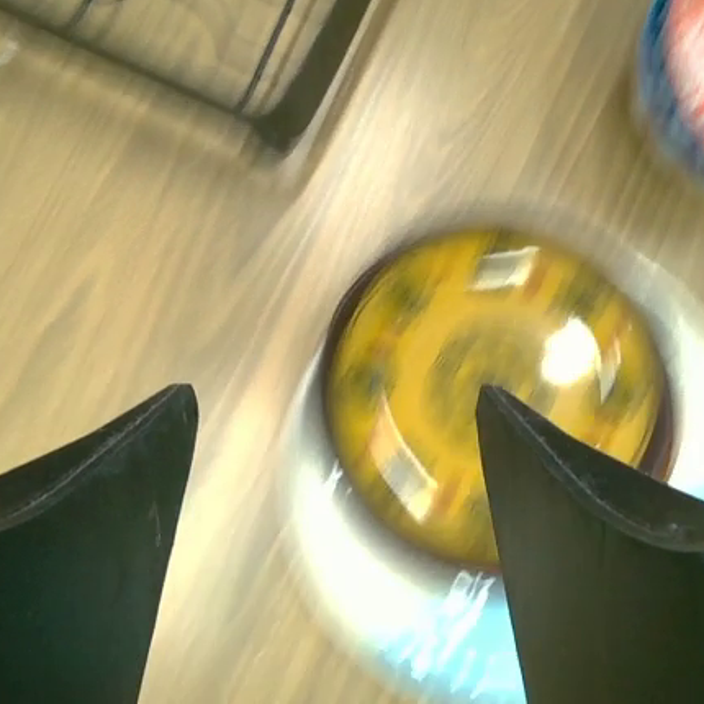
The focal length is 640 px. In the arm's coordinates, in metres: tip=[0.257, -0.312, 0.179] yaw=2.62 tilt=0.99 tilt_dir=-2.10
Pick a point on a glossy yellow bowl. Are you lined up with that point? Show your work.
Glossy yellow bowl: pixel (473, 310)
Spot straight below the gripper: (347, 396)
Error right in the image ≈ 0.056 m
Error up in the image ≈ 0.038 m
Image right, in the arm's axes = (cos(yaw), sin(yaw)) = (cos(2.62), sin(2.62)) = (-0.867, 0.498)
Image up, in the arm's axes = (-sin(yaw), cos(yaw)) = (-0.498, -0.867)
Move = error right * image right + error up * image up = 0.056 * (-0.867, 0.498) + 0.038 * (-0.498, -0.867) = (-0.067, -0.005) m
New position = tip + move = (0.257, -0.312) + (-0.067, -0.005) = (0.190, -0.317) m
Length of the move = sqrt((-0.067)^2 + (-0.005)^2) = 0.067 m
Lined up (within 0.02 m)? 0.067 >= 0.02, so no
